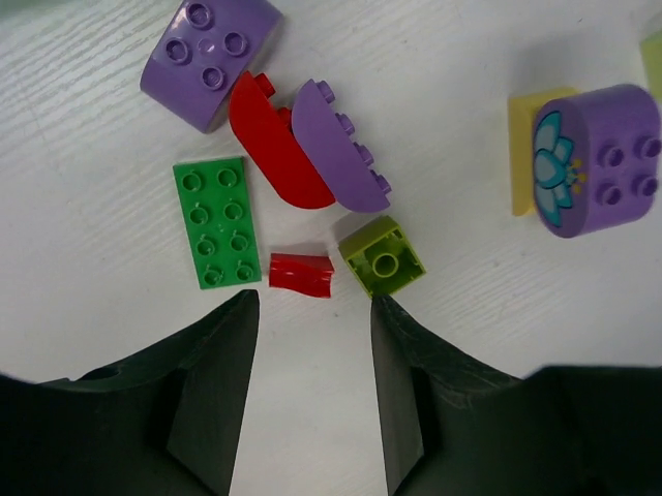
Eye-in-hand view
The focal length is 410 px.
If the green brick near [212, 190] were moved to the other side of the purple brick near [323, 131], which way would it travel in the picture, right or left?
right

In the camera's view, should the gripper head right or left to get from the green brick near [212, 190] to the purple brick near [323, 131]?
right

